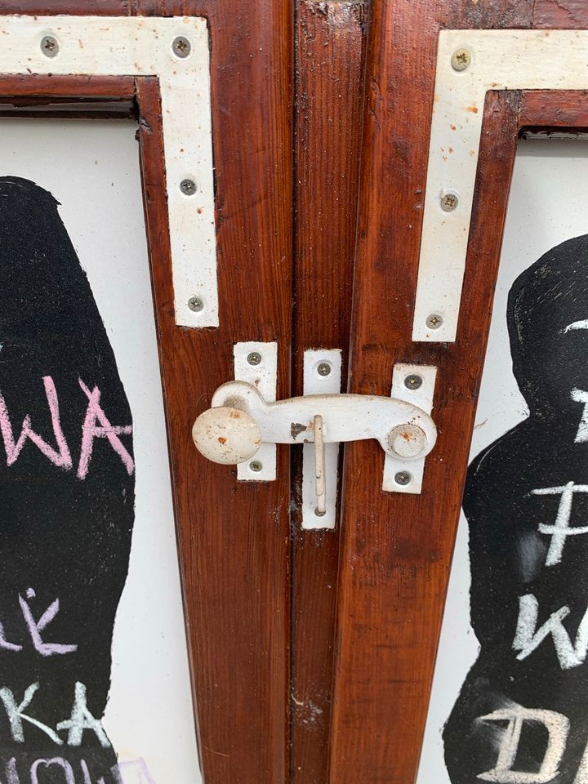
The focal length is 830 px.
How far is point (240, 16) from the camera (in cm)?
36.0
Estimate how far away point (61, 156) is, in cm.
41.4
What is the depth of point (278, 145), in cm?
38.0
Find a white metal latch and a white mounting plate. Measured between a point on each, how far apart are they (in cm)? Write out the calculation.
White metal latch: pixel (309, 425), depth ≈ 41.2 cm
White mounting plate: pixel (330, 448), depth ≈ 44.0 cm
Gap across the image ≈ 1.8 cm
Depth gap = 44.0 − 41.2 = 2.8 cm
Straight-line distance = √(gap across the image² + depth gap²) = √(1.8² + 2.8²) = 3.3 cm
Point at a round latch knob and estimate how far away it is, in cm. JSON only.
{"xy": [226, 435], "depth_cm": 39.0}
